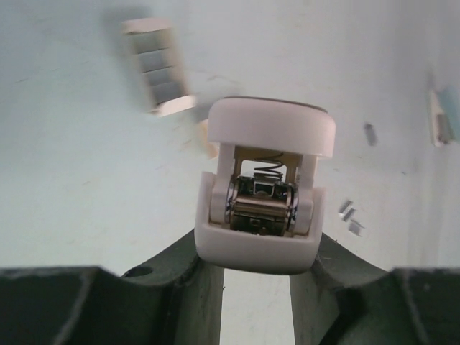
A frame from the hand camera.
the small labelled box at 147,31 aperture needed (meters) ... 0.03
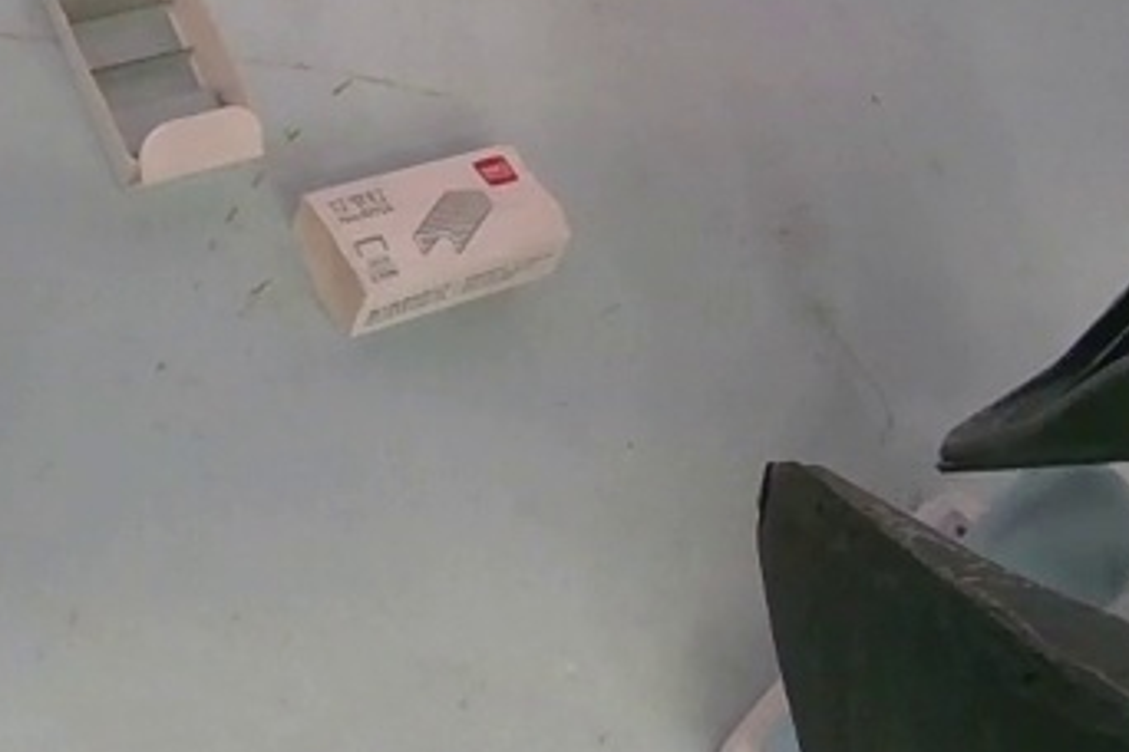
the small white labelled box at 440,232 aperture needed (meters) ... 0.03
